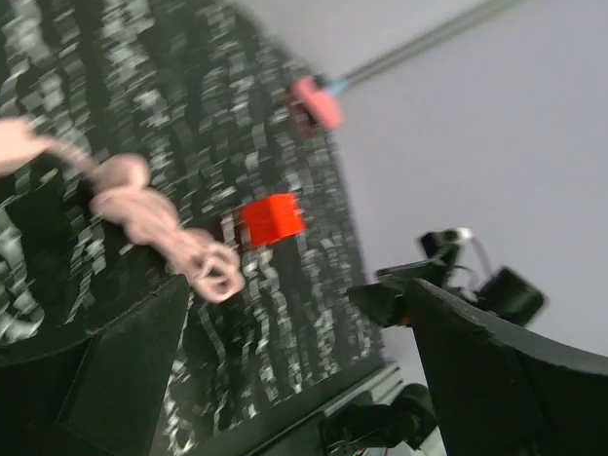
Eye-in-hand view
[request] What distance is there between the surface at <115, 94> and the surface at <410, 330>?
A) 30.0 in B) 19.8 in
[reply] A
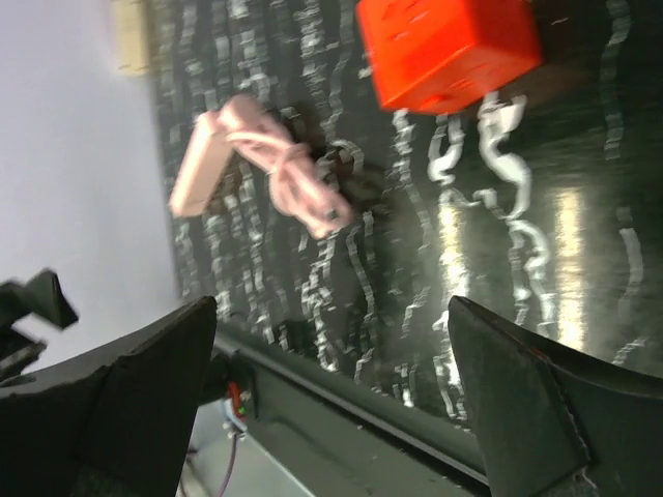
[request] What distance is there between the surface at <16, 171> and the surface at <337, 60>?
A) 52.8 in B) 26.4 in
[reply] B
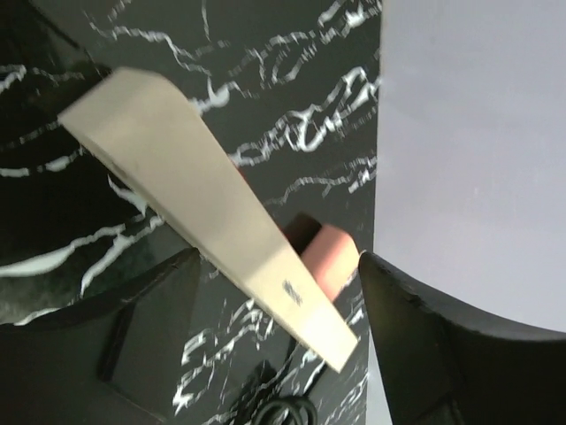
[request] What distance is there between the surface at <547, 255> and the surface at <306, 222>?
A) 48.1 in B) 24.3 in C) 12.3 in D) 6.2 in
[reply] D
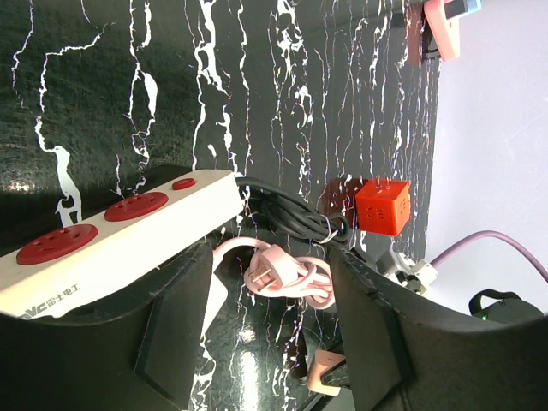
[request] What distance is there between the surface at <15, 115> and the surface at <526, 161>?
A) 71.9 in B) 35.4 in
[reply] B
